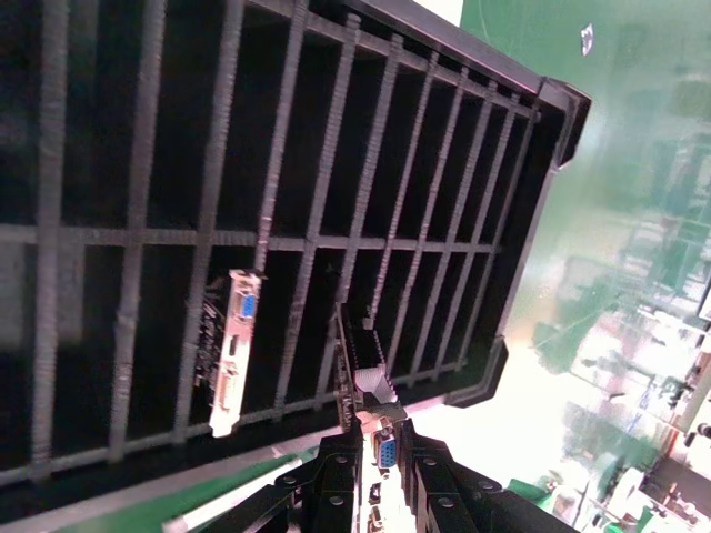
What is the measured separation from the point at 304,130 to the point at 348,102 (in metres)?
0.046

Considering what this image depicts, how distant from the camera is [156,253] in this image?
12.19 inches

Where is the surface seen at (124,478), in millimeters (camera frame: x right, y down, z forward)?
(-144, 129, 266)

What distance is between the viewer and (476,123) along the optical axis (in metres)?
0.374

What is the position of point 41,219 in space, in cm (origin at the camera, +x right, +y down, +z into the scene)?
(-15.3, -2.4, 20.8)

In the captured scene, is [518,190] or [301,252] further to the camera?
[518,190]

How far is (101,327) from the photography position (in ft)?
0.976

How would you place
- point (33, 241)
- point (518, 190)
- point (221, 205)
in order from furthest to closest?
point (518, 190) > point (221, 205) > point (33, 241)

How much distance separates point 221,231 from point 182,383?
10.5 cm

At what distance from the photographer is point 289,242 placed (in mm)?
303

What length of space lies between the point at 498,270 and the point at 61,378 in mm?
407

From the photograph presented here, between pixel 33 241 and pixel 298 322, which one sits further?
pixel 298 322

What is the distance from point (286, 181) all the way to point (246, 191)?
4.0 centimetres

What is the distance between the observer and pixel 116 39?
259 mm

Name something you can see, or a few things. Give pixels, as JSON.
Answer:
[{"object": "small graphics card", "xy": [364, 373]}]

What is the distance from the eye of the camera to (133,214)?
0.232m

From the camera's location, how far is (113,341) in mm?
258

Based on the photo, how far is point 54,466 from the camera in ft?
0.824
